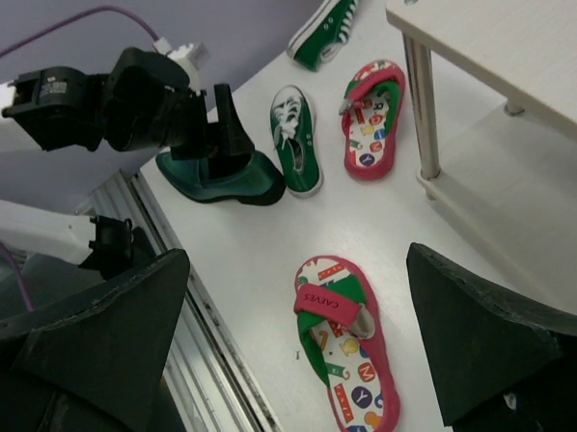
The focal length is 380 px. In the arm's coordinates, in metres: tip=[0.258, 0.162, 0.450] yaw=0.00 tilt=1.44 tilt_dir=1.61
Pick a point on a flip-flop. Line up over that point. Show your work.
Flip-flop: at (335, 307)
Where the gripper would land: (403, 382)
Offset right in the picture ≈ -0.068 m
Offset up in the picture ≈ 0.084 m
Picture right, in the arm's axes = (cos(yaw), sin(yaw)) = (cos(0.00), sin(0.00)) = (1.000, 0.000)
Picture up, in the arm's axes = (-sin(yaw), cos(yaw)) = (0.000, 1.000)
Move = offset right × picture right + offset up × picture up = -0.068 × (1.000, 0.000) + 0.084 × (0.000, 1.000) = (-0.068, 0.084) m
New position = tip + move = (0.258, 0.162) + (-0.068, 0.084) = (0.190, 0.246) m
Length of the move = √((-0.068)² + 0.084²) = 0.108 m
Lined up before moving (within 0.02 m)? 0.108 ≥ 0.02, so no
